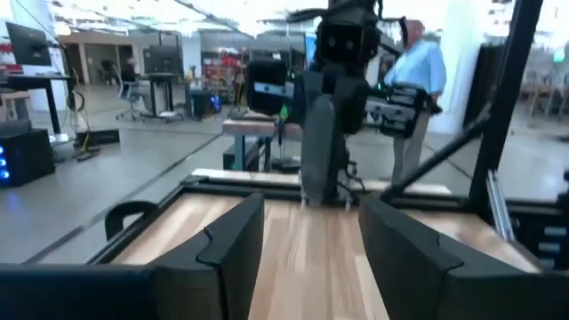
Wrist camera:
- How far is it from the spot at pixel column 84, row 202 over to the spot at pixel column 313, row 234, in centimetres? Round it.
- ~270 centimetres
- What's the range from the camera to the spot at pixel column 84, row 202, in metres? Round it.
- ~2.54 metres
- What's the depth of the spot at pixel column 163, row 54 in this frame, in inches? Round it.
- ~190 inches
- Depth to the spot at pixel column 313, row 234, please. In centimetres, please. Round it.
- ~58 centimetres
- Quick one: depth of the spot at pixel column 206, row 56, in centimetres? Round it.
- ~501 centimetres
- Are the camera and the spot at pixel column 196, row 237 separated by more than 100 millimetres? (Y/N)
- N
